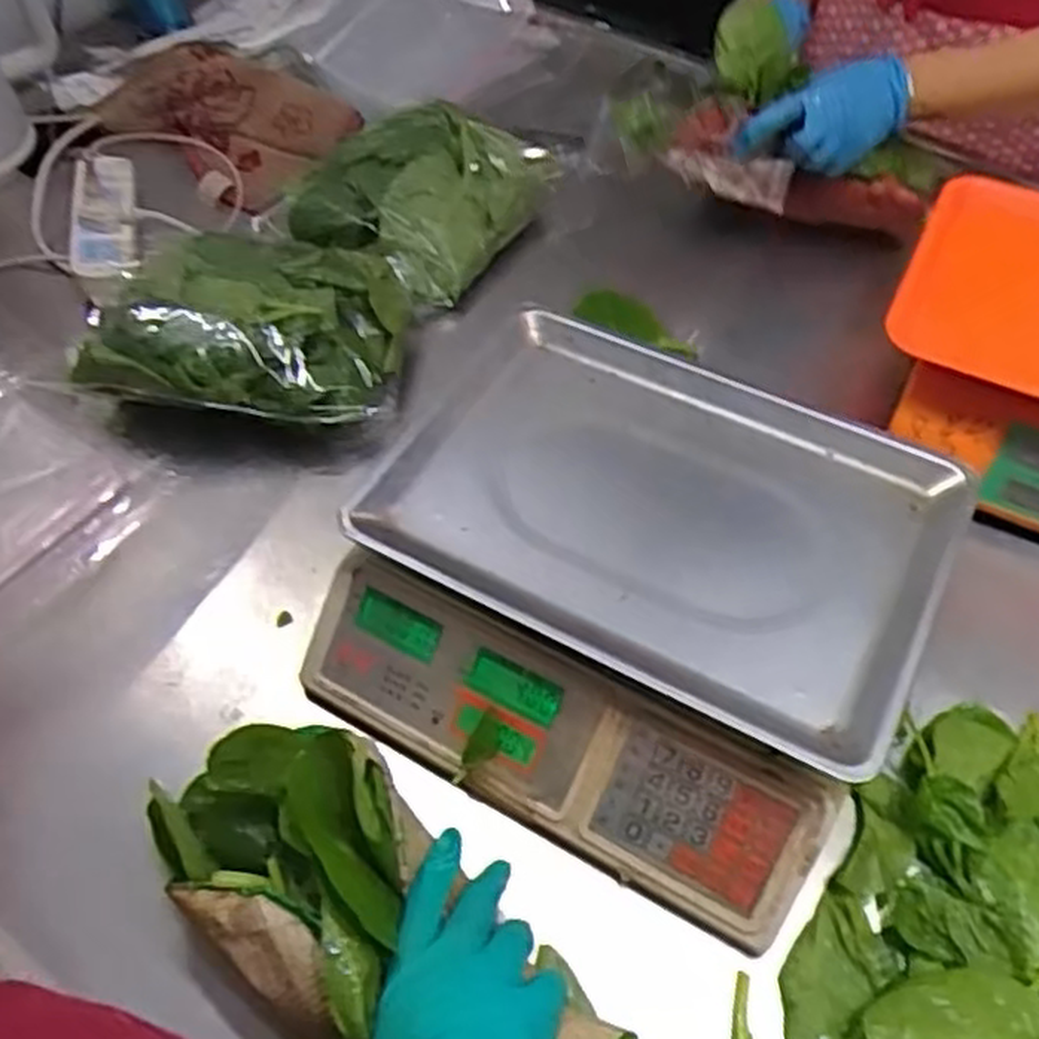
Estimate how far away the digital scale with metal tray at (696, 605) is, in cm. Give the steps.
Edges: (375, 466), (887, 758)
True size ≈ 39.0 cm
Size in the image = √((887 − 375)² + (758 − 466)²) = 589 px
Focal length ≈ 950 px
Distance from the camera = focal length × true size / size in the image = 950 × 39.0 / 589 = 62.9 cm
